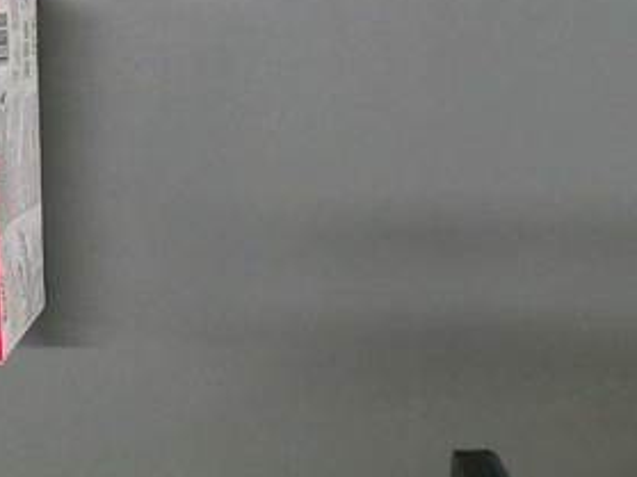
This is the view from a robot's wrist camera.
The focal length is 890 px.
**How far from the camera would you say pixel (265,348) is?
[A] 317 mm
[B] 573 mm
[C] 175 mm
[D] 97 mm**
B

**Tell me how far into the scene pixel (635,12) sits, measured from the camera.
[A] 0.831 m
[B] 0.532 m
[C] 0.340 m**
B

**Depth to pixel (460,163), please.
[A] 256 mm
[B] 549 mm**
B

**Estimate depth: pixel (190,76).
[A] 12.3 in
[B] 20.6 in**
B

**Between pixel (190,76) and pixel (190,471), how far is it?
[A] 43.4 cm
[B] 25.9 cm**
B

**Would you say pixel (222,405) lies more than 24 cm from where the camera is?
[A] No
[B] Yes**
B

